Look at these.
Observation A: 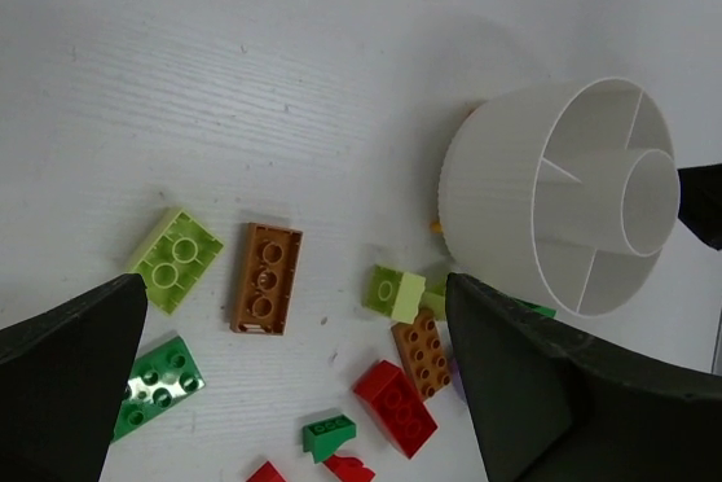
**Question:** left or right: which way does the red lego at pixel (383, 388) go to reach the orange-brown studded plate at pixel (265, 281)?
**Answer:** Left.

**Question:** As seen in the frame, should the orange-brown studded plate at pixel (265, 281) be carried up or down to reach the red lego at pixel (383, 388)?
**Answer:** Down.

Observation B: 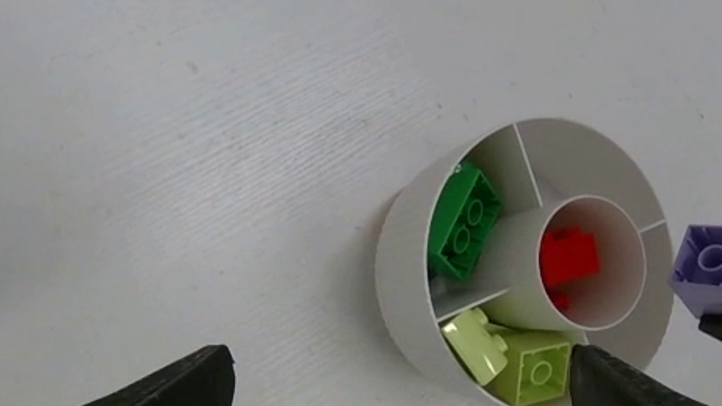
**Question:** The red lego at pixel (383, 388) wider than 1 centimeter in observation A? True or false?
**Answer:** True.

